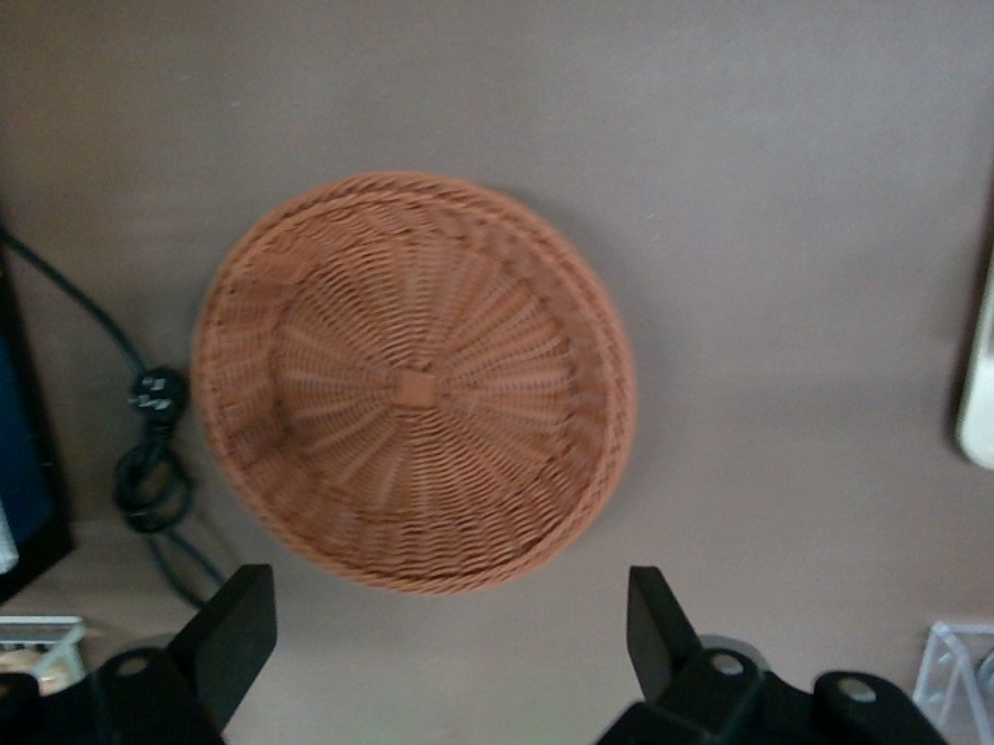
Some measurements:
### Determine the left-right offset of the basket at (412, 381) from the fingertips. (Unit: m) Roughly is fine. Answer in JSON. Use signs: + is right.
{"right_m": -0.05}

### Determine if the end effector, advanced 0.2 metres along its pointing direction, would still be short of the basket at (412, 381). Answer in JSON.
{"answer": true}

